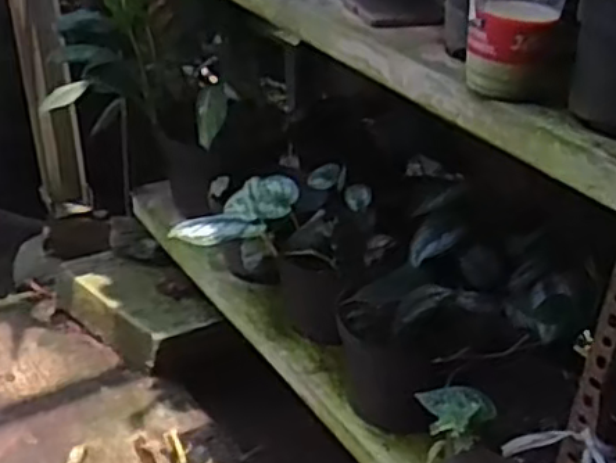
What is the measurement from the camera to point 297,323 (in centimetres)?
116.1

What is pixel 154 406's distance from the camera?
1.198m

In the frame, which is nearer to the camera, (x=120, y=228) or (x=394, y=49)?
(x=394, y=49)

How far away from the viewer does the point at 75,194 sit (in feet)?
5.070

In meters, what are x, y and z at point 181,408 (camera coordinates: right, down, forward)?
(-0.181, 0.253, 1.201)

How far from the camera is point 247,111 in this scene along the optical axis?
1.360 meters

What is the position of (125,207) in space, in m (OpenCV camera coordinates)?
(-0.307, -0.041, 1.427)

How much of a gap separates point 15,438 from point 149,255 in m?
0.357

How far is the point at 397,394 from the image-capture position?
3.074ft

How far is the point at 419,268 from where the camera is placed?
99.8 cm

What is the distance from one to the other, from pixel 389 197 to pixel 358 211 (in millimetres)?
245

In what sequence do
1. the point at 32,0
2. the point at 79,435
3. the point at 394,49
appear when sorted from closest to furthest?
1. the point at 394,49
2. the point at 79,435
3. the point at 32,0

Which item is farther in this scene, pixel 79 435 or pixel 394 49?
pixel 79 435

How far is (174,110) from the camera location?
1344mm

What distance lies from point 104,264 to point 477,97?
84.7 centimetres

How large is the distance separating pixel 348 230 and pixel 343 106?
0.309m

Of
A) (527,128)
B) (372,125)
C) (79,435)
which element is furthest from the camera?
(372,125)

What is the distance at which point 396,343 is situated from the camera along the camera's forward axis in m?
0.939

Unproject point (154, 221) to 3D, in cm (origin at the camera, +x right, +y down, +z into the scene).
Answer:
(-25.3, -1.7, 139.6)

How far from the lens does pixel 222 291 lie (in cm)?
123.2

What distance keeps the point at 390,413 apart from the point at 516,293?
0.199 meters

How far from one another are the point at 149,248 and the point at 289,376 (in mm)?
422

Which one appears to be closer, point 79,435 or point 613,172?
point 613,172
